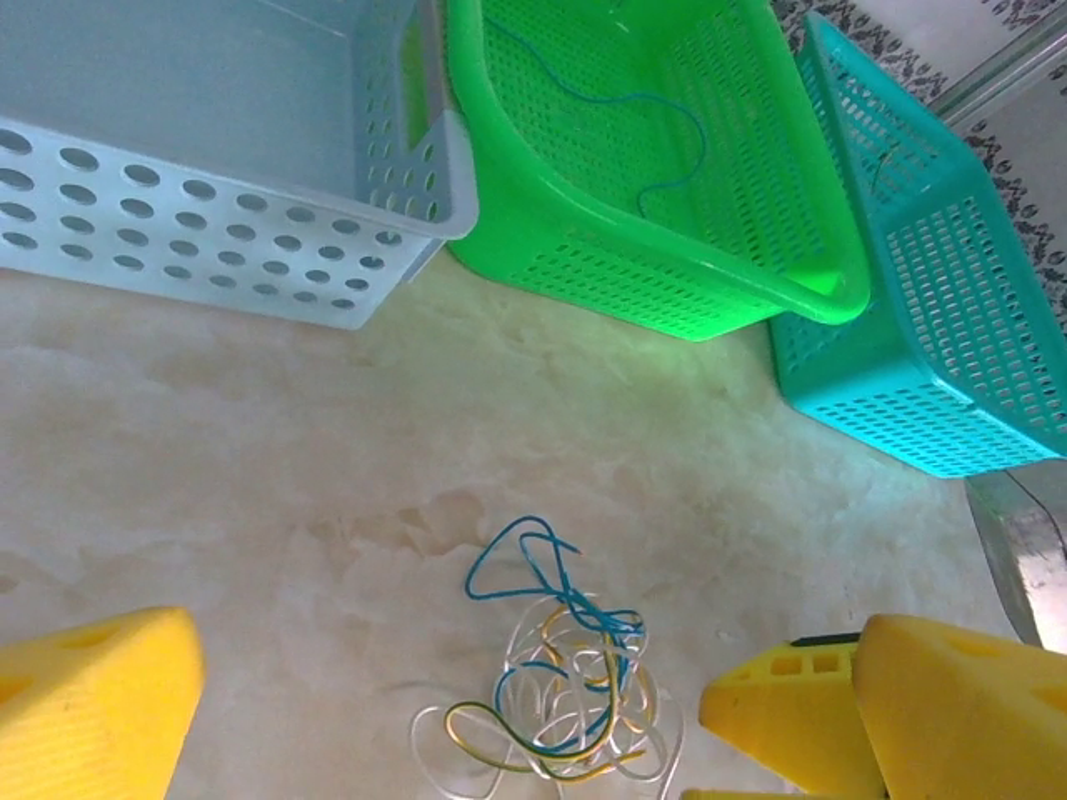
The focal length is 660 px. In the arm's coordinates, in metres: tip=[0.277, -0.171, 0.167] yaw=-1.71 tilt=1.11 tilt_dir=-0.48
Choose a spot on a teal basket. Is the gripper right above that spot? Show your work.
Teal basket: at (946, 375)
Going straight down, the gripper lands at: (249, 728)
Error right in the image ≈ 0.294 m
Error up in the image ≈ 0.179 m
Image right, in the arm's axes = (cos(yaw), sin(yaw)) = (cos(-1.71), sin(-1.71)) = (-0.139, -0.990)
Image up, in the arm's axes = (-sin(yaw), cos(yaw)) = (0.990, -0.139)
Move = error right * image right + error up * image up = 0.294 * (-0.139, -0.990) + 0.179 * (0.990, -0.139) = (0.136, -0.316) m
New position = tip + move = (0.277, -0.171) + (0.136, -0.316) = (0.413, -0.487) m
Length of the move = sqrt(0.136^2 + (-0.316)^2) = 0.344 m
Lined up (within 0.02 m)? 0.344 >= 0.02, so no
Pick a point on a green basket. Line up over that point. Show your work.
Green basket: at (754, 240)
Going straight down, the gripper lands at: (249, 728)
Error right in the image ≈ 0.237 m
Error up in the image ≈ 0.293 m
Image right, in the arm's axes = (cos(yaw), sin(yaw)) = (cos(-1.71), sin(-1.71)) = (-0.139, -0.990)
Image up, in the arm's axes = (-sin(yaw), cos(yaw)) = (0.990, -0.139)
Move = error right * image right + error up * image up = 0.237 * (-0.139, -0.990) + 0.293 * (0.990, -0.139) = (0.257, -0.275) m
New position = tip + move = (0.277, -0.171) + (0.257, -0.275) = (0.534, -0.446) m
Length of the move = sqrt(0.257^2 + (-0.275)^2) = 0.376 m
Lined up before moving (within 0.02 m)? 0.376 >= 0.02, so no
